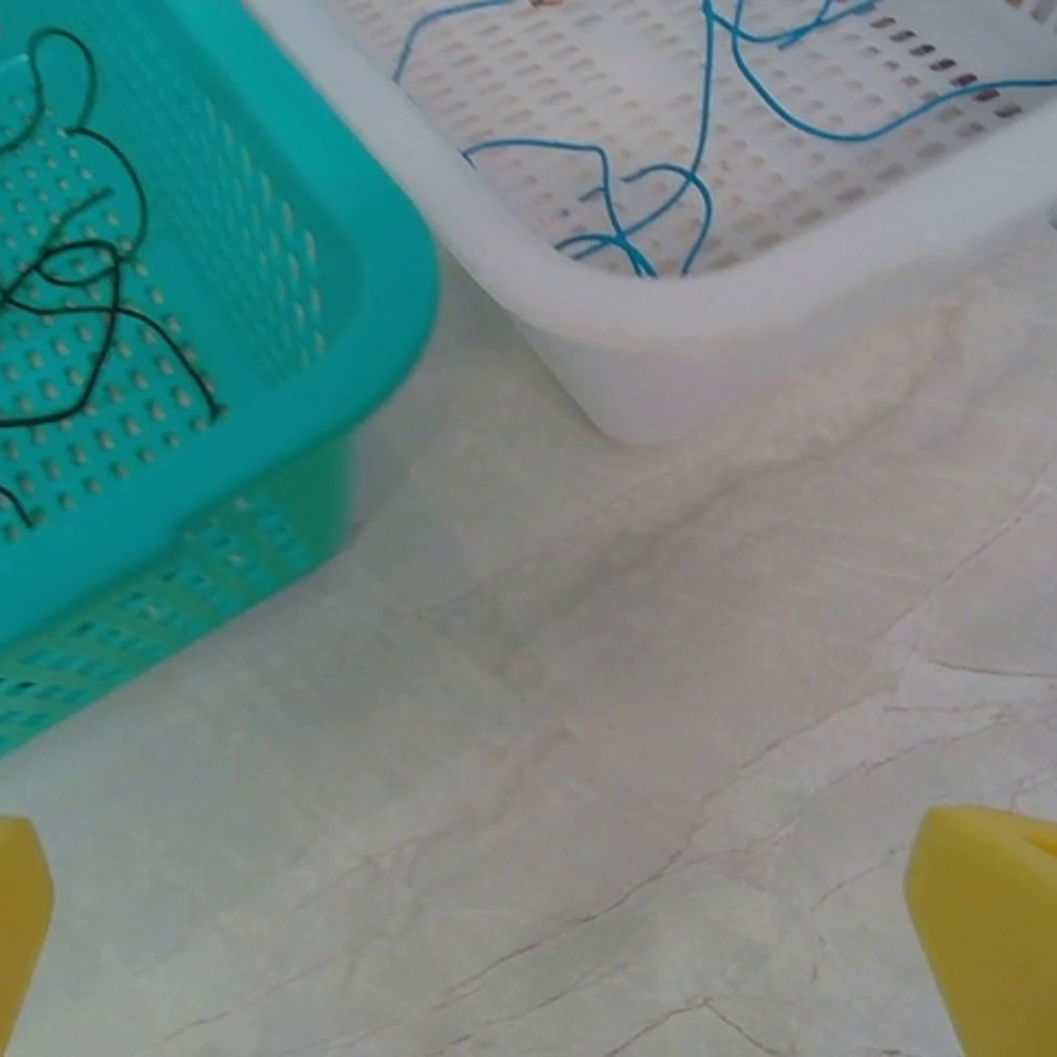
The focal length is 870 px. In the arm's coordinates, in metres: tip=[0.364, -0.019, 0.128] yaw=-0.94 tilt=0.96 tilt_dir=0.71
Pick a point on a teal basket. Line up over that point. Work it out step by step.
Teal basket: at (287, 265)
Spot straight below the gripper: (532, 932)
Error right in the picture ≈ -0.045 m
Error up in the picture ≈ 0.132 m
Picture right, in the arm's axes = (cos(yaw), sin(yaw)) = (cos(-0.94), sin(-0.94)) = (0.590, -0.808)
Picture up, in the arm's axes = (-sin(yaw), cos(yaw)) = (0.808, 0.590)
Move = error right × picture right + error up × picture up = -0.045 × (0.590, -0.808) + 0.132 × (0.808, 0.590) = (0.080, 0.114) m
Target = tip + move = (0.364, -0.019) + (0.080, 0.114) = (0.444, 0.095) m
Distance to move = √(0.080² + 0.114²) = 0.139 m
Lined up before the move (within 0.02 m)? 0.139 ≥ 0.02, so no
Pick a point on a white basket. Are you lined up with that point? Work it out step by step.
White basket: at (831, 232)
Spot straight below the gripper: (532, 932)
Error right in the picture ≈ 0.058 m
Error up in the picture ≈ 0.094 m
Picture right, in the arm's axes = (cos(yaw), sin(yaw)) = (cos(-0.94), sin(-0.94)) = (0.590, -0.808)
Picture up, in the arm's axes = (-sin(yaw), cos(yaw)) = (0.808, 0.590)
Move = error right × picture right + error up × picture up = 0.058 × (0.590, -0.808) + 0.094 × (0.808, 0.590) = (0.110, 0.009) m
Target = tip + move = (0.364, -0.019) + (0.110, 0.009) = (0.474, -0.010) m
Distance to move = √(0.110² + 0.009²) = 0.110 m
Lined up (within 0.02 m)? 0.110 ≥ 0.02, so no
